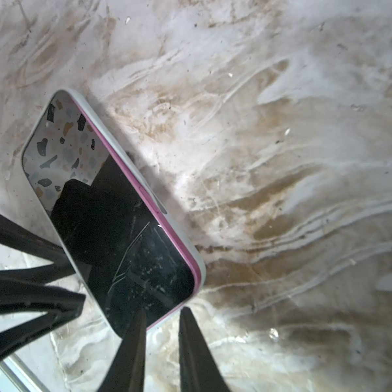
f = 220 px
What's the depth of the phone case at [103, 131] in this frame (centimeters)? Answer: 13.0 cm
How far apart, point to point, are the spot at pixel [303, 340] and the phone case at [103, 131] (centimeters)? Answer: 15.0 cm
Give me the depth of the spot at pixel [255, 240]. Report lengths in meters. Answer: 0.119 m
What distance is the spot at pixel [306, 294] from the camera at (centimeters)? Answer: 11.5 cm
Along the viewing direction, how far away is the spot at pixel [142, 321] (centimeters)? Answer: 8.2 cm
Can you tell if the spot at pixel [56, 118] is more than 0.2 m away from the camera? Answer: no
